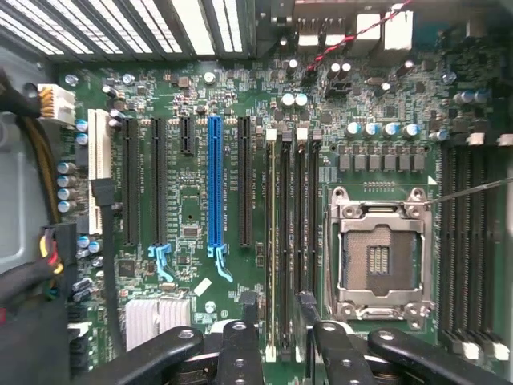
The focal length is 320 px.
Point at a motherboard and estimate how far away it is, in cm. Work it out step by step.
Pixel: (282, 218)
Edges: (78, 229), (501, 207)
Apparent span = sqrt((501 - 78)**2 + (229 - 207)**2) = 424 px
Real span ~ 30.5 cm
Distance from the camera = focal length * real span / apparent span = 320 * 30.5 / 424 = 23.0 cm
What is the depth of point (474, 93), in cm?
21.9
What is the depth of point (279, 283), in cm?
22.6
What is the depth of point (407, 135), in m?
0.220
